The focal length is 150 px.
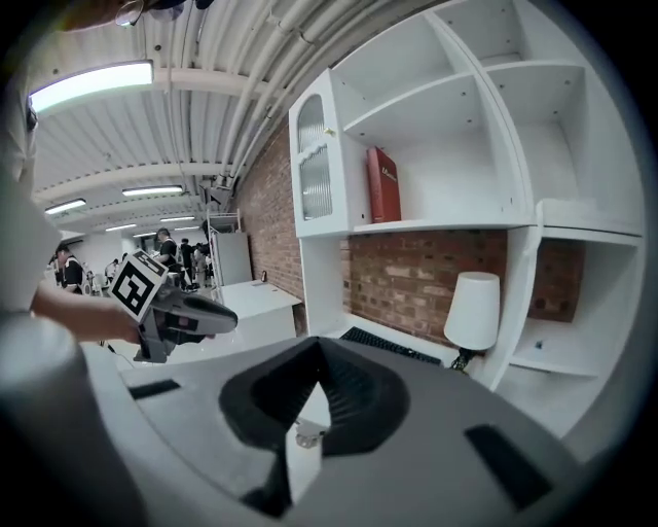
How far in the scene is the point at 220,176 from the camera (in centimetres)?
214.5

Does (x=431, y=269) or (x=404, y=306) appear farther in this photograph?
(x=404, y=306)

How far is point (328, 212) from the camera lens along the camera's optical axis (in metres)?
0.491

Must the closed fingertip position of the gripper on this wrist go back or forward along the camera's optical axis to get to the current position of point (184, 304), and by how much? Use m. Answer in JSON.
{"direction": "forward", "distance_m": 0.077}

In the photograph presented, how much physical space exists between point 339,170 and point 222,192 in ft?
11.267

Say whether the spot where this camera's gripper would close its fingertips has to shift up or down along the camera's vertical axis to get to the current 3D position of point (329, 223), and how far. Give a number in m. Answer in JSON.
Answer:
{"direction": "up", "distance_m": 0.174}

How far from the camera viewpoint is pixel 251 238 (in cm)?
235.4

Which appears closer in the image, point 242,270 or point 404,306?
point 404,306

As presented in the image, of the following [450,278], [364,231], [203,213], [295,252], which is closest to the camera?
[364,231]

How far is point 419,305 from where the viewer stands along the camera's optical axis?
0.586 metres

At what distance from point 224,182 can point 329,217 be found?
2962 millimetres

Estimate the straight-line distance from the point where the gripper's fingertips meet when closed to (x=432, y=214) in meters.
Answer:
0.556

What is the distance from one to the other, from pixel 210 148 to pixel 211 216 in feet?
3.803

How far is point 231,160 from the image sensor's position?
6.179ft

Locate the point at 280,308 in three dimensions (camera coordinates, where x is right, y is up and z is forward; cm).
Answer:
(-34.1, -37.0, 120.0)

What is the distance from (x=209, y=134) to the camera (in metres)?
1.472

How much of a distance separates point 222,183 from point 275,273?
212.0 centimetres

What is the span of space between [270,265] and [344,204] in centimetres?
159.0

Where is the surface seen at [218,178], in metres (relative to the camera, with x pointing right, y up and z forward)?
(-1.846, 1.481, 2.271)

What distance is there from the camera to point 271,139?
4.674 feet

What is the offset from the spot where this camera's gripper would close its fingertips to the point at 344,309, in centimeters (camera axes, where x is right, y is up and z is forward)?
(14.5, -24.1, 83.9)

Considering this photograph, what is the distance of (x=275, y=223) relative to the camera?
1.581 m

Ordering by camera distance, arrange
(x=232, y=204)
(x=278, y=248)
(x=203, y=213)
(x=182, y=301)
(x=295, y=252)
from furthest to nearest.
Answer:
1. (x=203, y=213)
2. (x=232, y=204)
3. (x=278, y=248)
4. (x=295, y=252)
5. (x=182, y=301)

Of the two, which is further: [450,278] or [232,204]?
[232,204]

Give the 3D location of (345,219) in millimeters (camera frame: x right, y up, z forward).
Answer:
(65, 120, 429)

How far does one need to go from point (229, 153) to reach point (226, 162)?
0.218 m

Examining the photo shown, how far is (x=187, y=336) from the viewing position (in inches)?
6.99
